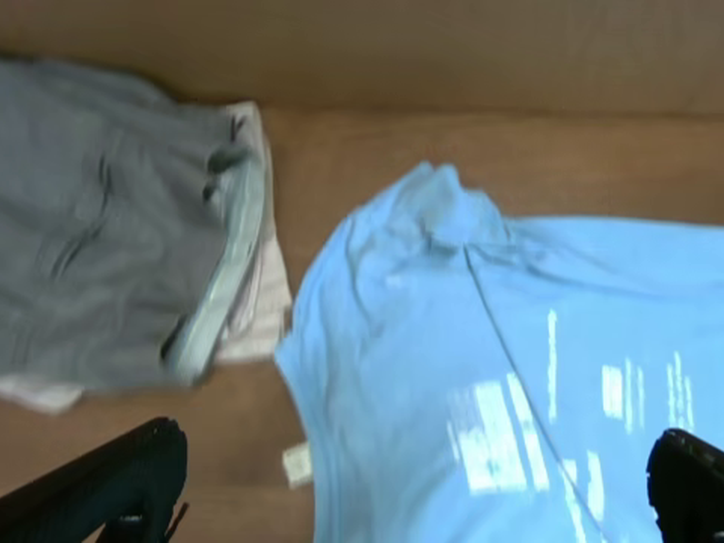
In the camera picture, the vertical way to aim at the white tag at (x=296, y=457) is down.
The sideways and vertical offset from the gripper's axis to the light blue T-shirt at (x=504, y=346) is 0.079 m right and 0.195 m down.
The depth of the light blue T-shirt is 0.466 m.
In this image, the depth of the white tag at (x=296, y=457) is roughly 0.428 m.
